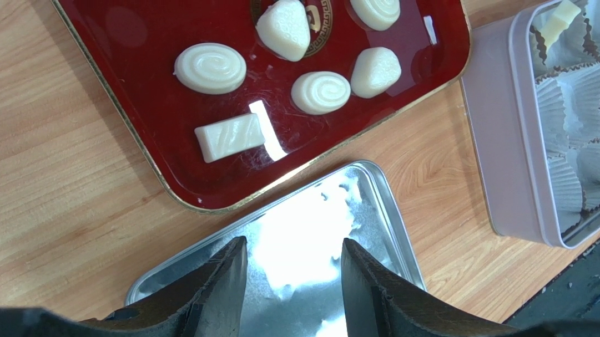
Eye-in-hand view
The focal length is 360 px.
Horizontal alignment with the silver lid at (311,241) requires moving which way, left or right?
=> I'm going with right.
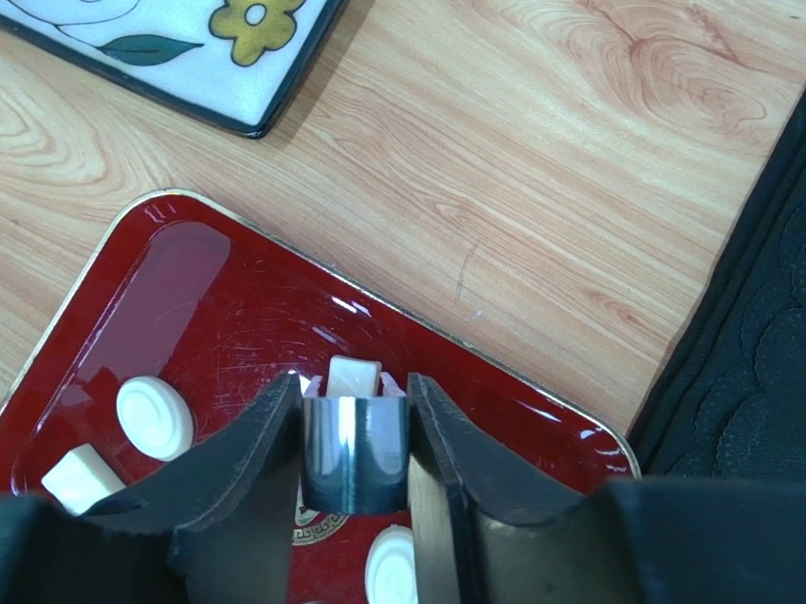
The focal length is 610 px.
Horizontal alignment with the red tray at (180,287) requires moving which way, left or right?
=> I'm going with left.
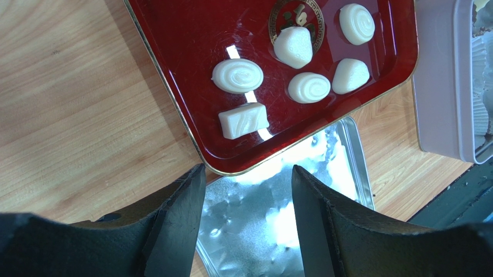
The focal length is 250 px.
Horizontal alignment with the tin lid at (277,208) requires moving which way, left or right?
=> I'm going with right.
